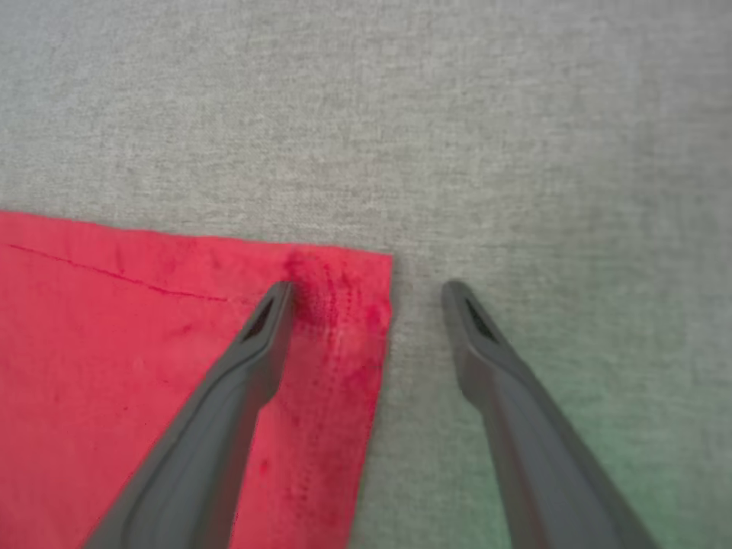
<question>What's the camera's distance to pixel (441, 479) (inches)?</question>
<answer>About 3.6 in from the camera.</answer>
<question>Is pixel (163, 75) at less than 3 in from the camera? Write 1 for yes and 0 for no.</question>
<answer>0</answer>
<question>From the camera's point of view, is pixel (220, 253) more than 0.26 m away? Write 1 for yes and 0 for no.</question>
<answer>0</answer>
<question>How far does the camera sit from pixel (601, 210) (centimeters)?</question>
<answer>Looks like 9.1 cm.</answer>
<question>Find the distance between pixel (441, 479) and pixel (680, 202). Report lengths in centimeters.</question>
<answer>It's about 8.8 cm.</answer>
